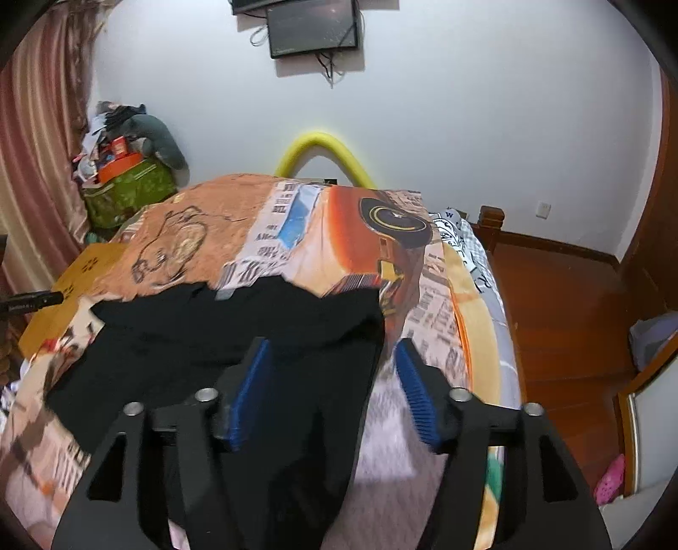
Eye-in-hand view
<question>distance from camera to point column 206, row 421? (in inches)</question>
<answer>2.5</answer>
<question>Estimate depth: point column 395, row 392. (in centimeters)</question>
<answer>20.6</answer>
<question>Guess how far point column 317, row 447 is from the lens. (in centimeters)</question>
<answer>16.6</answer>
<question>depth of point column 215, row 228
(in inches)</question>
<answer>19.7</answer>
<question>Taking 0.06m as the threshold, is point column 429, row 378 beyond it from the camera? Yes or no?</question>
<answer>Yes.</answer>
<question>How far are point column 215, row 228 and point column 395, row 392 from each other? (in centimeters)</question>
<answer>46.4</answer>
